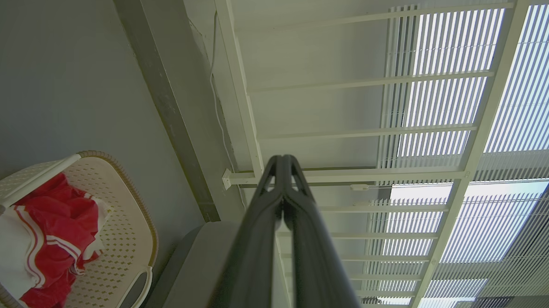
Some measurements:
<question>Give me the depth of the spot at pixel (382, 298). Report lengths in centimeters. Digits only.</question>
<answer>137.6</answer>
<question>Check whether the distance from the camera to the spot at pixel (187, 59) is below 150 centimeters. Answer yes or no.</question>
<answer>Yes</answer>
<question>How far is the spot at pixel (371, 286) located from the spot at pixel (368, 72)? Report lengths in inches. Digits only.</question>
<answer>48.2</answer>
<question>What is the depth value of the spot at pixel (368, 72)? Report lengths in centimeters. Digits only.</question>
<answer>82.1</answer>
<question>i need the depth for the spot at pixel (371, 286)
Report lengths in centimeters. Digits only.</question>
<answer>133.6</answer>
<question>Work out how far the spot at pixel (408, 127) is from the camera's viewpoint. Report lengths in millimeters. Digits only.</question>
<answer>834</answer>
